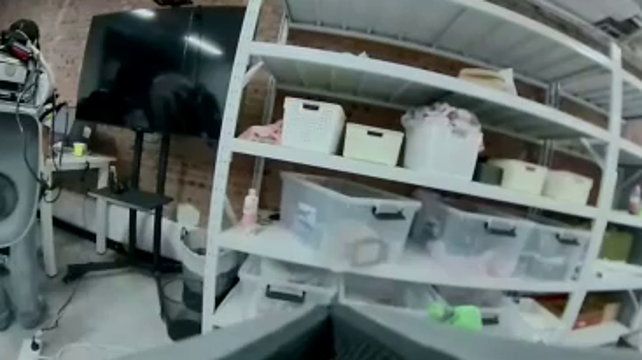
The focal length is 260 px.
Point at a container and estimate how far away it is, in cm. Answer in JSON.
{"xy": [312, 124], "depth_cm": 109.4}
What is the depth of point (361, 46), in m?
1.569
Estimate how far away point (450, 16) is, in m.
1.112
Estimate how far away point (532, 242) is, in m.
1.024
